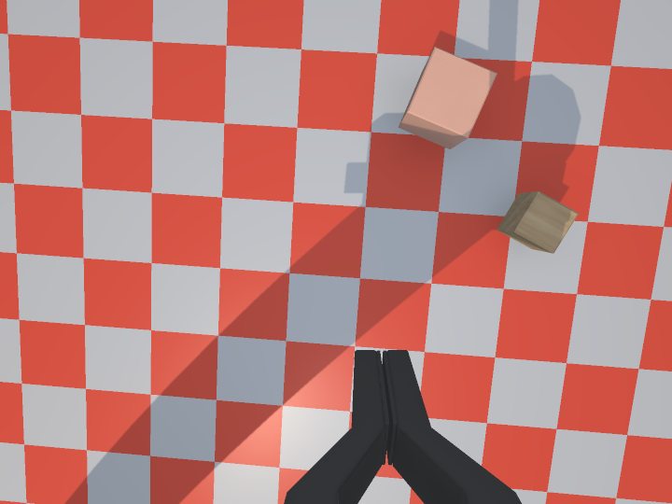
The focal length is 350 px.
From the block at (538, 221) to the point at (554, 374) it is 113 mm.
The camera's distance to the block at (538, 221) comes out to 201 mm.
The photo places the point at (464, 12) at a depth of 215 mm.
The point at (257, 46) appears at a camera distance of 222 mm.
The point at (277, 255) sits 236 mm from the camera.
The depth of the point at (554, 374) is 238 mm.
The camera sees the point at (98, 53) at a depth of 226 mm.
